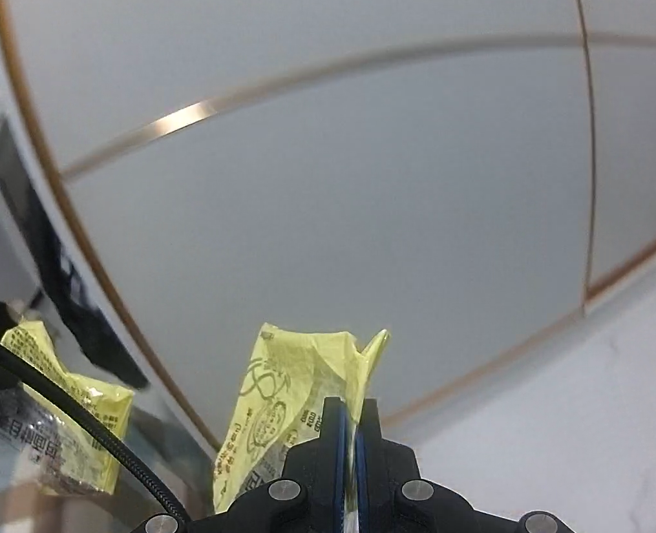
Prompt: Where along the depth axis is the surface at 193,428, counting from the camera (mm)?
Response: 528 mm

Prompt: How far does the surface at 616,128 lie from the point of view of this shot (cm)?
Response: 59.4 cm

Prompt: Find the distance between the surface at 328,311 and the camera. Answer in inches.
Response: 21.0 in

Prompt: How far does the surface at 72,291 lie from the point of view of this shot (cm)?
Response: 50.9 cm

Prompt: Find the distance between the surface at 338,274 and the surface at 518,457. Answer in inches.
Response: 20.0 in

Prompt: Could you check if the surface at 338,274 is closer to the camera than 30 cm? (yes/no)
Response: No

